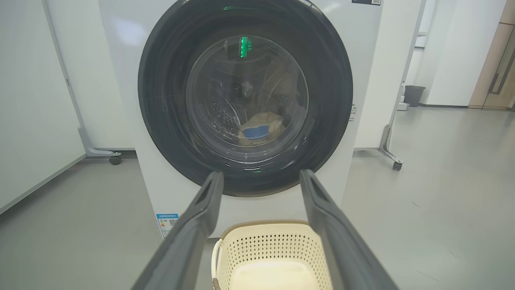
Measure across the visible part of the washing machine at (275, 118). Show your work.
Real size ~ 56.9 cm
Endpoints: (126, 118), (359, 118)
Size in the image = 359 - 126 = 233 px
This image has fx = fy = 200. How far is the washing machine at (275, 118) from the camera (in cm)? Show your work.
Depth = focal length * real size / size in the image = 200 * 56.9 / 233 = 48.8 cm
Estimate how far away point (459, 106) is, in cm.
282.5
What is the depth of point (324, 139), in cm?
47.4
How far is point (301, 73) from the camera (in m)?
0.446
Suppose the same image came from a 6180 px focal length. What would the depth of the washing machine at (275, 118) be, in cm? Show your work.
Depth = focal length * real size / size in the image = 6180 * 56.9 / 233 = 1509.2 cm
